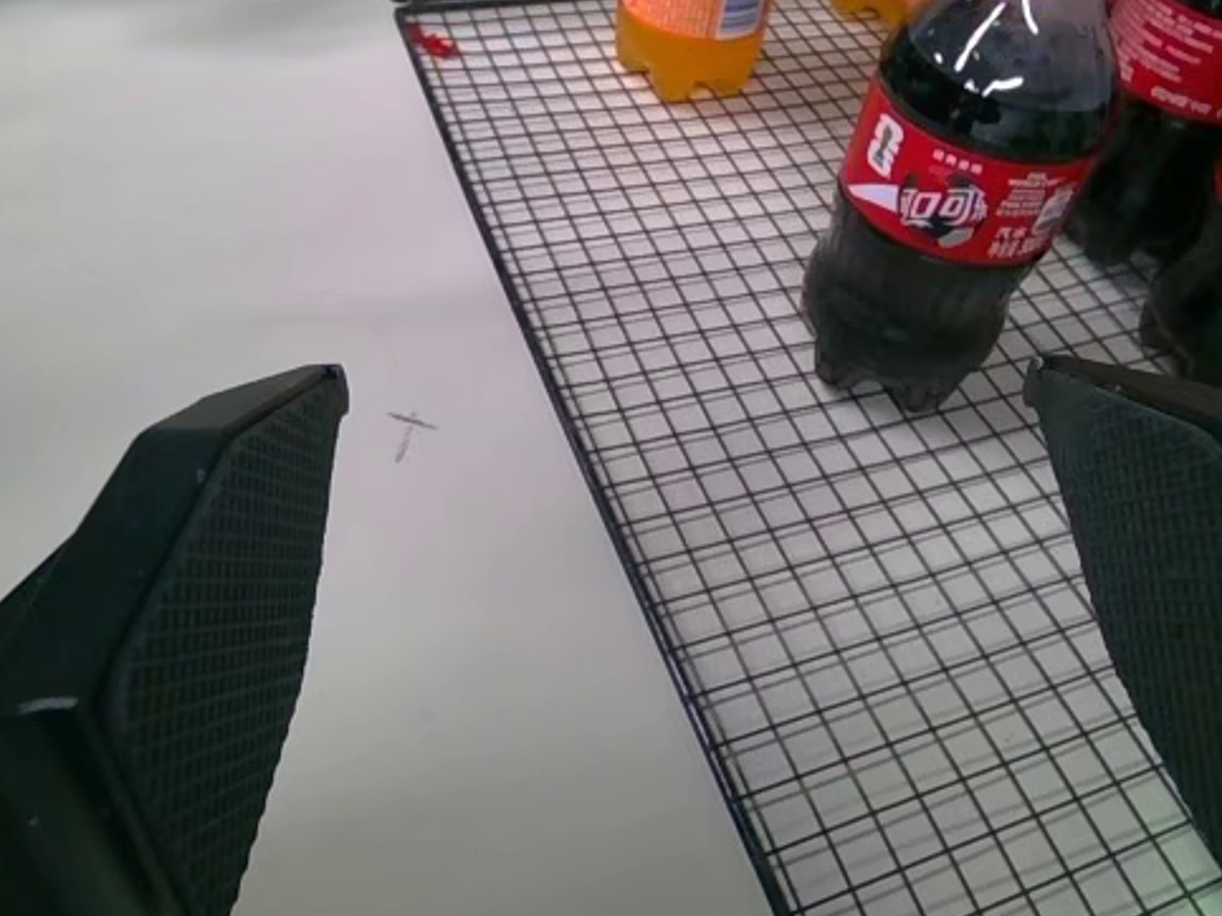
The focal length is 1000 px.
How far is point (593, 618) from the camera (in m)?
0.252
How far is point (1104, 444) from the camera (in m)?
0.089
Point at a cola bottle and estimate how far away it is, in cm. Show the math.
Position in the image: (985, 115)
Edges: (874, 84), (1091, 161)
Size in pixels = √((1091 − 874)² + (161 − 84)²) = 230 px
Physical size ≈ 5.8 cm
Depth = focal length × physical size ÷ size in pixels = 1000 × 5.8 ÷ 230 = 25.2 cm
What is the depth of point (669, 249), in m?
0.354
